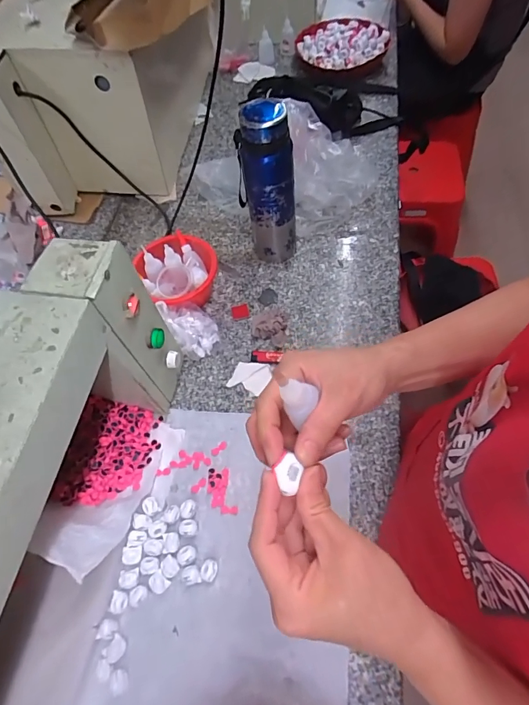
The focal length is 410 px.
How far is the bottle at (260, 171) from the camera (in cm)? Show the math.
Endpoints: (258, 98), (272, 263)
Physical span: about 27.5 cm
Span in pixels = sqrt((272 - 258)^2 + (263 - 98)^2) = 166 px
Distance = focal length * physical span / span in pixels = 410 * 27.5 / 166 = 67.9 cm
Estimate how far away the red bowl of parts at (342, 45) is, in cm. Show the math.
Endpoints: (295, 46), (390, 40)
Physical span: about 24.4 cm
Span in pixels = sqrt((390 - 295)^2 + (46 - 40)^2) = 95 px
Distance = focal length * physical span / span in pixels = 410 * 24.4 / 95 = 105.3 cm
